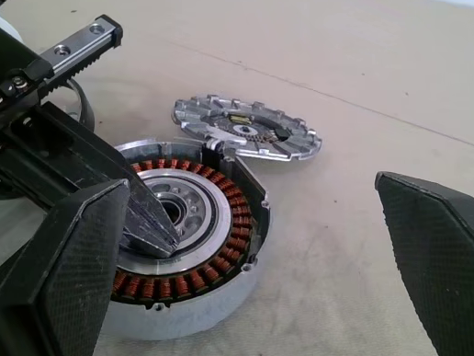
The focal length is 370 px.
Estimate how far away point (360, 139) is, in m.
0.247
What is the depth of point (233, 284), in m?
0.127
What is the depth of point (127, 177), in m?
0.139
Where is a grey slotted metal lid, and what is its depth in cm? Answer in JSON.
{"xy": [256, 131], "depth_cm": 23.3}
